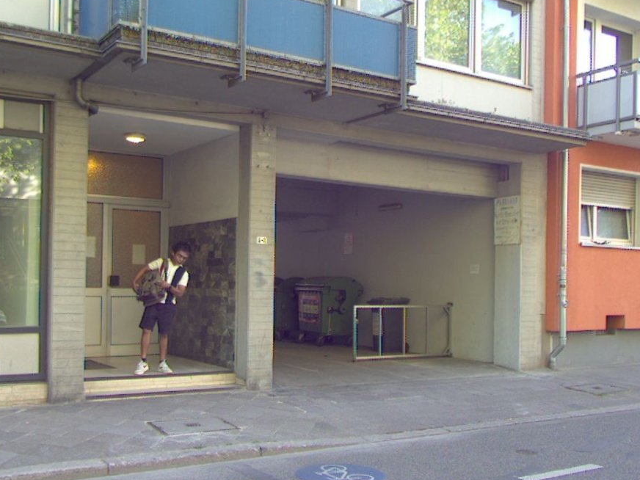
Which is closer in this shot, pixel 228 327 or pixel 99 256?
pixel 228 327

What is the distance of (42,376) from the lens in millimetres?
7822

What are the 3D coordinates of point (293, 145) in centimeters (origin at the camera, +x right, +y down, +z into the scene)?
(-40, -130, 1055)

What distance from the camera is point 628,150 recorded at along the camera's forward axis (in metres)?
14.1

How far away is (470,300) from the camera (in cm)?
1348

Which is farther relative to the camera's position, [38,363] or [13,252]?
[13,252]

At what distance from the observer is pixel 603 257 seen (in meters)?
13.6

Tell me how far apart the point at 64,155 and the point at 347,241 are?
9141mm

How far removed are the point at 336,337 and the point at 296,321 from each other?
1002mm

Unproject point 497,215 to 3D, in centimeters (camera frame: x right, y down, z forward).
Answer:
(302, -40, 1283)

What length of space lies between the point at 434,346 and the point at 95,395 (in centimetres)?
747

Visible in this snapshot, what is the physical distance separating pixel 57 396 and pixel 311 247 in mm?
10143

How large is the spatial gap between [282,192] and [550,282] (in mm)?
5962

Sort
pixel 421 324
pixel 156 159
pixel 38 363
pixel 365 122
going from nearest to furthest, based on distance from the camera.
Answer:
1. pixel 38 363
2. pixel 365 122
3. pixel 156 159
4. pixel 421 324

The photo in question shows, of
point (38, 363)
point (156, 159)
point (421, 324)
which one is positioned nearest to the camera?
point (38, 363)

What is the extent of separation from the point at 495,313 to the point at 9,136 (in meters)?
8.40

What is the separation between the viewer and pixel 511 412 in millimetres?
8736

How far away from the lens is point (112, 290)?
10.8m

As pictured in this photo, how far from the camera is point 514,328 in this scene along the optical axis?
40.9 ft

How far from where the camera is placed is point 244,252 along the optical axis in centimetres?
939

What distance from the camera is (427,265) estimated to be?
565 inches

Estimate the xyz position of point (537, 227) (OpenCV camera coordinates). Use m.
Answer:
(3.68, -0.18, 12.85)
